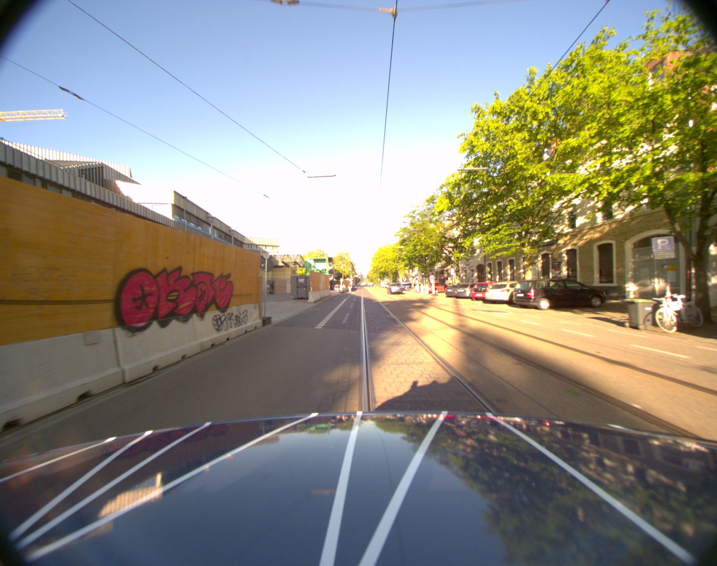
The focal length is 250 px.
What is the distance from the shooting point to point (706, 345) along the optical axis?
610cm

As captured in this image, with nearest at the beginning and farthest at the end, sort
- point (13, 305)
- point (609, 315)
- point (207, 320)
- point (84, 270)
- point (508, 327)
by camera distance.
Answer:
1. point (13, 305)
2. point (84, 270)
3. point (207, 320)
4. point (508, 327)
5. point (609, 315)

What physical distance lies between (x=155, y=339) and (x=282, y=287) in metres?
38.3

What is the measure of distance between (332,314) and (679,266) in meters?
17.0

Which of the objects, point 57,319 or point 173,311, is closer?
point 57,319

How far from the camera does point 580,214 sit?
1719cm

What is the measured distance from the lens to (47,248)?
3.43 metres

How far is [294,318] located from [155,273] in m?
9.18

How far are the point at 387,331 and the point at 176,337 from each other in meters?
5.75

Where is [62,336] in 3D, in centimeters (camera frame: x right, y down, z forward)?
(-431, 74, 366)

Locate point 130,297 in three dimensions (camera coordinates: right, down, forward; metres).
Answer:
(-4.25, 0.21, 4.66)

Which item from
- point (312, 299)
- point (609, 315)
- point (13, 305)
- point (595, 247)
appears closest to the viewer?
point (13, 305)

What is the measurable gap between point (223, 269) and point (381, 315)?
25.0 ft

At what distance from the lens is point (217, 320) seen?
7422mm

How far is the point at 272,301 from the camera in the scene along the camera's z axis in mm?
25328

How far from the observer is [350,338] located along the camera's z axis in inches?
305

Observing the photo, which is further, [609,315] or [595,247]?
[595,247]

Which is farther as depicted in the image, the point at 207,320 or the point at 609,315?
the point at 609,315

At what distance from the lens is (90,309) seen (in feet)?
13.1

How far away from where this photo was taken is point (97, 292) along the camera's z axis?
4083 millimetres

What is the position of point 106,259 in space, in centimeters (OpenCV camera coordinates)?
(-425, -45, 423)

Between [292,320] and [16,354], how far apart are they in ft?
33.2

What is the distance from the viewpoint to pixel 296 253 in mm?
58334
